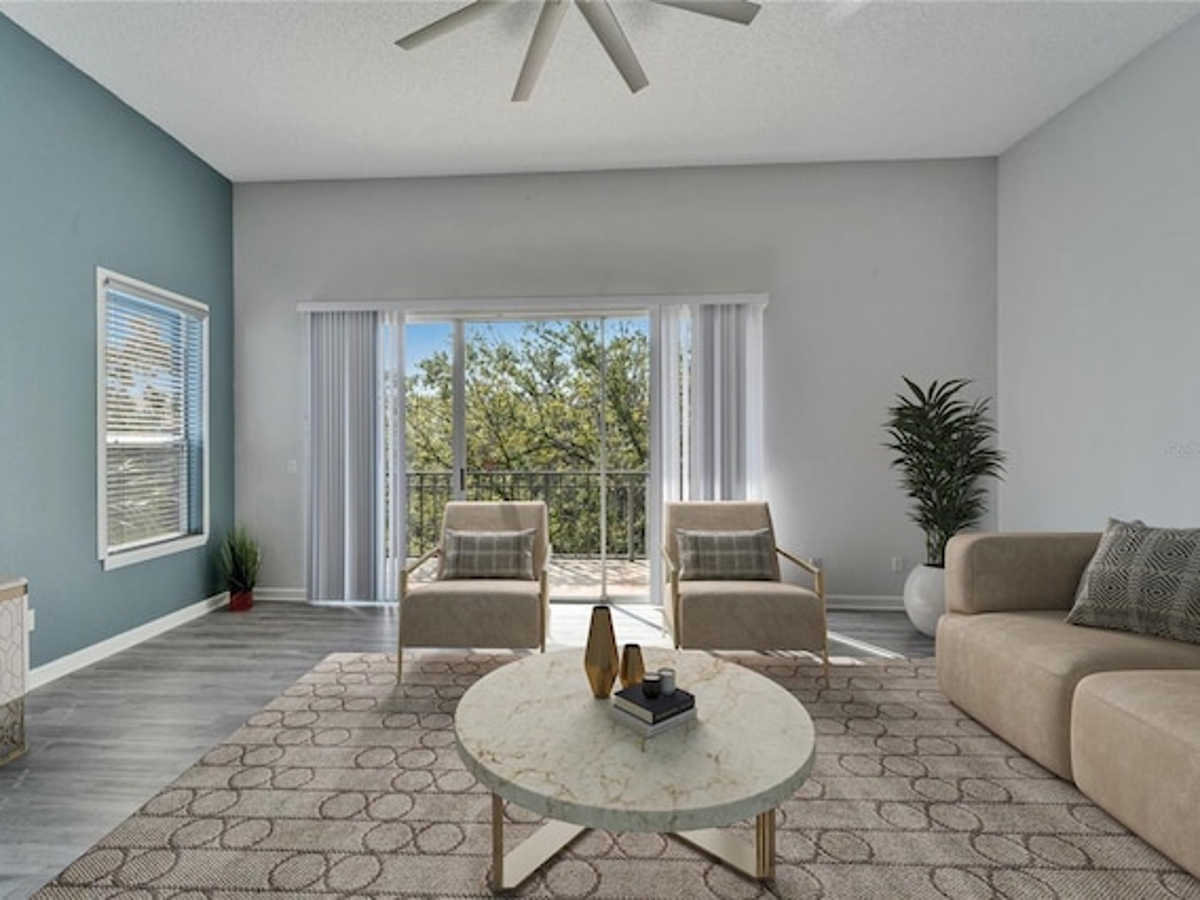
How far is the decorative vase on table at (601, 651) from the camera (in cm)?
195.7
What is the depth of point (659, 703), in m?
1.763
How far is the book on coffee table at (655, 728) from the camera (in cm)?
174.6
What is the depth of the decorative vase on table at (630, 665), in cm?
193.9
